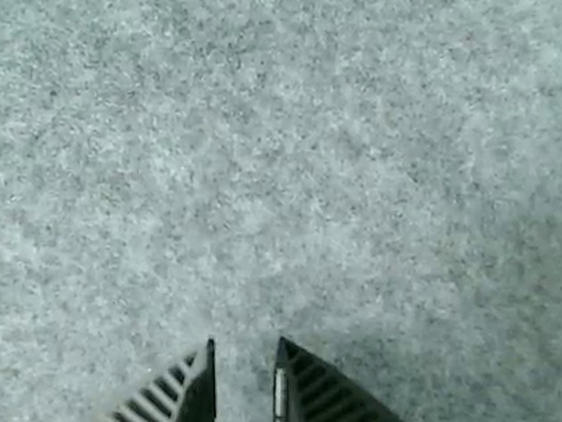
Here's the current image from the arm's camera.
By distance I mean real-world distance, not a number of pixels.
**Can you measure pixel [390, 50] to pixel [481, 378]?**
92 millimeters

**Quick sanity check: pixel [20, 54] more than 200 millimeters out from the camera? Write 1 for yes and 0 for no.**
0

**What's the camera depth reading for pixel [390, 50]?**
172 millimeters

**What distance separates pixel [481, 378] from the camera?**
156 millimeters

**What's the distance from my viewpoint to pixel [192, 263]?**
158 millimeters

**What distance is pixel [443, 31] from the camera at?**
173 millimeters

